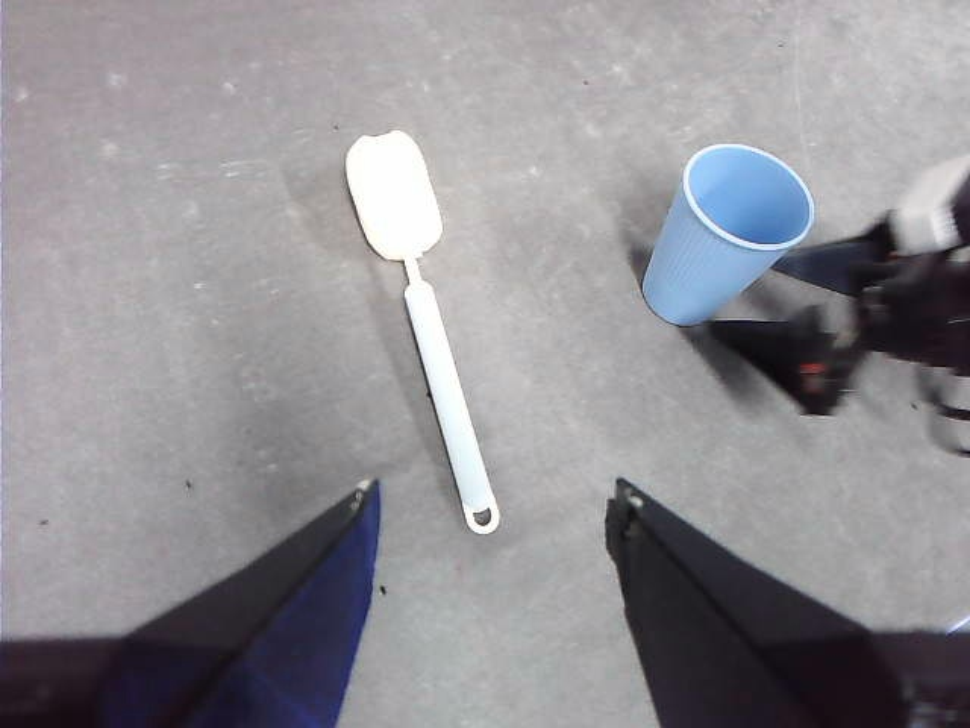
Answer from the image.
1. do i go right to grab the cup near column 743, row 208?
Yes
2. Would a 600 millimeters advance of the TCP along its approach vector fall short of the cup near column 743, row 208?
No
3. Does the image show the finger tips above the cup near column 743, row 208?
No
